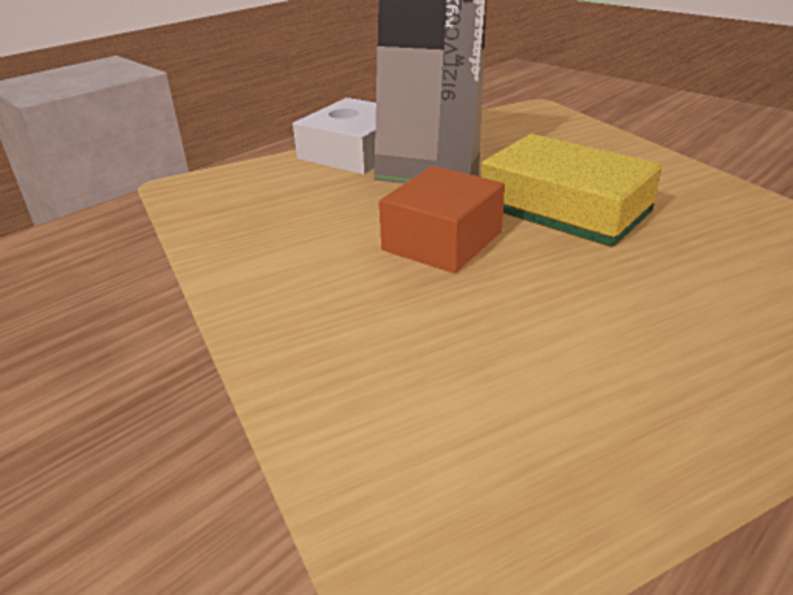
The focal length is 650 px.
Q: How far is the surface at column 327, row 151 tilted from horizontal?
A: roughly 90 deg
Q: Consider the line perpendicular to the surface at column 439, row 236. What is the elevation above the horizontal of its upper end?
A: roughly 0 deg
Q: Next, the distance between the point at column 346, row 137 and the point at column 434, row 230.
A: roughly 6.0 inches
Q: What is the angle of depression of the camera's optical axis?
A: roughly 34 deg
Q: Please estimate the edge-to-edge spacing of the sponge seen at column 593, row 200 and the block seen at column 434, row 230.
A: roughly 0.9 inches
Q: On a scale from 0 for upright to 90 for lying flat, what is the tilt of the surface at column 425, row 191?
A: roughly 90 deg
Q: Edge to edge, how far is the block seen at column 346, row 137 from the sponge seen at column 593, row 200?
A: roughly 3.8 inches
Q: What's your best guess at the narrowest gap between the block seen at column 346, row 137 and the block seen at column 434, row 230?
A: roughly 3.2 inches
